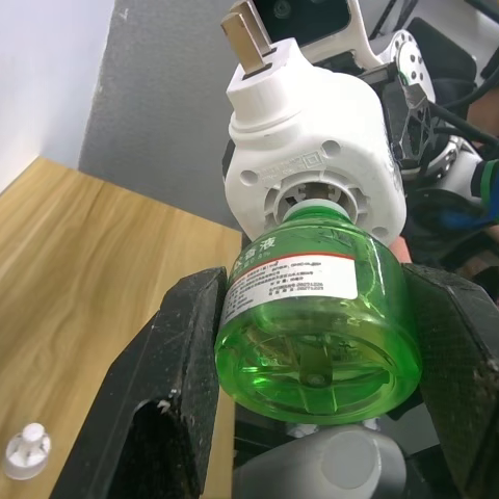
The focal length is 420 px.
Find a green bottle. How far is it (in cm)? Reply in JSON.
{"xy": [316, 347], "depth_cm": 7.9}
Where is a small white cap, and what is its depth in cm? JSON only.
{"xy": [27, 449], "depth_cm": 26.7}
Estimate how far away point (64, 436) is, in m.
0.300
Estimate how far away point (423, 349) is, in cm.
8.3
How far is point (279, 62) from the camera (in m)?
0.110
